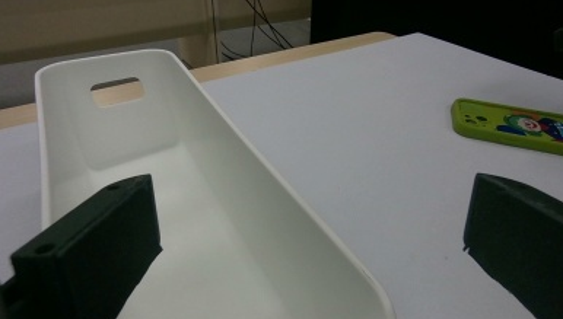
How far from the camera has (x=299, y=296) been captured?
0.555 ft

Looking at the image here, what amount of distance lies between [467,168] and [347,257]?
0.255m

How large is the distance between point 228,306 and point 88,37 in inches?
62.70

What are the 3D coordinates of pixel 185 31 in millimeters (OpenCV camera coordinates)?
(-485, -652, 1614)

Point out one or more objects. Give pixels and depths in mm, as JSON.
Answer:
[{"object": "phone case", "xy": [527, 125], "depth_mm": 356}]

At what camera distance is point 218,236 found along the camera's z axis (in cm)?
23.5

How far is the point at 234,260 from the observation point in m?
0.220

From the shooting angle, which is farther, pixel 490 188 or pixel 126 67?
pixel 126 67

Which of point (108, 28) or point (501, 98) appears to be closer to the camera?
point (501, 98)

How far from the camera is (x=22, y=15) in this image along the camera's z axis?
1.251 metres

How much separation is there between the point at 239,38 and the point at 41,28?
4.385 ft

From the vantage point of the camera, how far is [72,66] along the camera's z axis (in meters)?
0.245

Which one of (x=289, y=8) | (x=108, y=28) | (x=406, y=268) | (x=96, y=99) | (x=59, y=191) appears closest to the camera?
(x=59, y=191)

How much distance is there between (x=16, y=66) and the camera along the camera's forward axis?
6.842 feet

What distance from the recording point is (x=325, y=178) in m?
0.291

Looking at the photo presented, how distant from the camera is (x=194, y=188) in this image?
0.902 feet

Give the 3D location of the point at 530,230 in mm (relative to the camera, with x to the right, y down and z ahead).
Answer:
(55, 16, 68)

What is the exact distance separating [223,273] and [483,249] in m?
0.168
